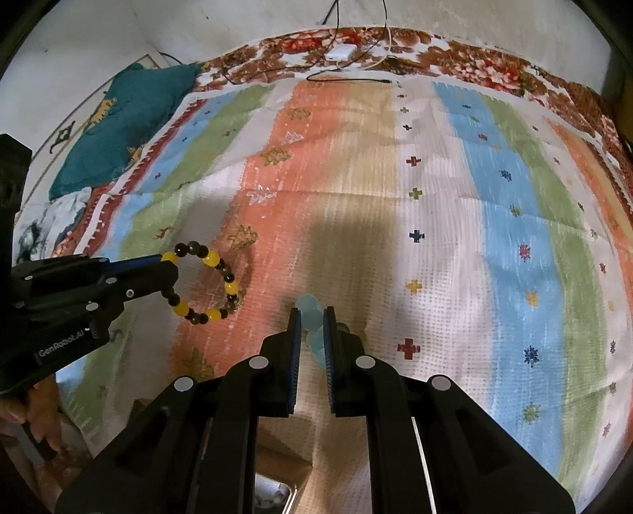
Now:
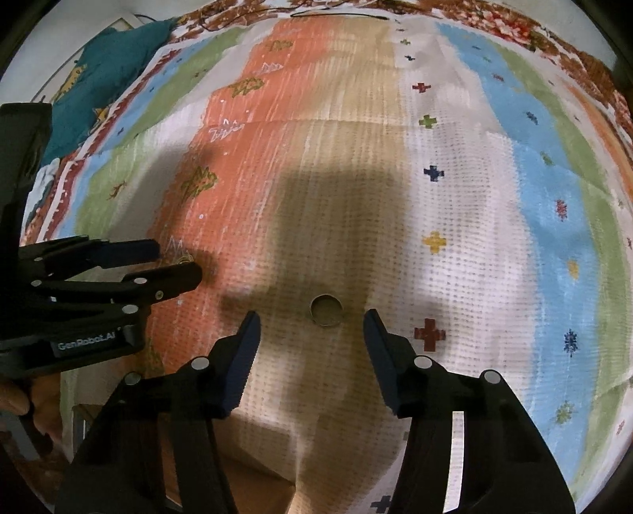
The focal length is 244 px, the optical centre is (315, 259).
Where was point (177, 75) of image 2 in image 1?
[209, 129]
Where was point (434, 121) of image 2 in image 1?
[420, 192]
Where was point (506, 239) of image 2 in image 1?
[469, 281]
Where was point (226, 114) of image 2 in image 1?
[260, 180]
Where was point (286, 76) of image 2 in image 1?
[307, 150]
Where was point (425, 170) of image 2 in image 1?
[411, 234]
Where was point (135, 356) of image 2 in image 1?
[186, 367]
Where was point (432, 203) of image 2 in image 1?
[413, 259]
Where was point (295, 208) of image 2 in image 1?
[317, 263]
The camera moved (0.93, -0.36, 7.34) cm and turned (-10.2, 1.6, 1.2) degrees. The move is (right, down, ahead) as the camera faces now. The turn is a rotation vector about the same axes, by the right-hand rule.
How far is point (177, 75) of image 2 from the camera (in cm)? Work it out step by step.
Match in image 1: (209, 129)
Lens distortion: too large to triangulate
Estimated depth: about 29.9 cm
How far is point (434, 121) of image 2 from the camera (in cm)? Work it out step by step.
Match in image 1: (420, 192)
Lens distortion: too large to triangulate
Estimated depth: about 17.0 cm
